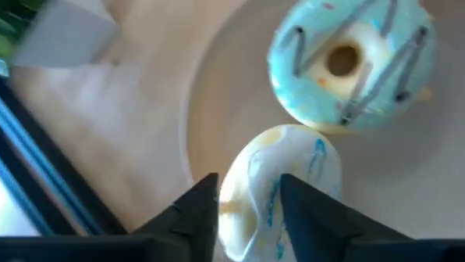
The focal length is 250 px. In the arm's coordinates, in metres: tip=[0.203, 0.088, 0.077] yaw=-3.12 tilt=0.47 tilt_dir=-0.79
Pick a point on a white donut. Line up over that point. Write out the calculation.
White donut: at (259, 192)
Going straight down, the gripper lands at: (254, 187)
Gap right in the picture ~ 0.003 m
Gap up in the picture ~ -0.001 m
Picture right, in the arm's axes = (cos(yaw), sin(yaw)) = (cos(-3.12), sin(-3.12)) = (-1.000, -0.022)
Picture up, in the arm's axes = (-sin(yaw), cos(yaw)) = (0.022, -1.000)
Move = gap right * picture right + gap up * picture up = 0.003 * (-1.000, -0.022) + (-0.001) * (0.022, -1.000) = (-0.003, 0.001) m
New position = tip + move = (0.203, 0.088) + (-0.003, 0.001) = (0.200, 0.089) m
Distance to move = sqrt((-0.003)**2 + 0.001**2) = 0.003 m
Already lined up (within 0.02 m)? 0.003 < 0.02, so yes
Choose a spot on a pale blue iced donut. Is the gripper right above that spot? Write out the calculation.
Pale blue iced donut: at (350, 62)
Going straight down, the gripper lands at: (254, 187)
Gap right in the picture ~ 0.043 m
Gap up in the picture ~ 0.064 m
Picture right, in the arm's axes = (cos(yaw), sin(yaw)) = (cos(-3.12), sin(-3.12)) = (-1.000, -0.022)
Picture up, in the arm's axes = (-sin(yaw), cos(yaw)) = (0.022, -1.000)
Move = gap right * picture right + gap up * picture up = 0.043 * (-1.000, -0.022) + 0.064 * (0.022, -1.000) = (-0.042, -0.065) m
New position = tip + move = (0.203, 0.088) + (-0.042, -0.065) = (0.161, 0.023) m
Distance to move = sqrt((-0.042)**2 + (-0.065)**2) = 0.077 m
Lined up (within 0.02 m)? 0.077 >= 0.02, so no
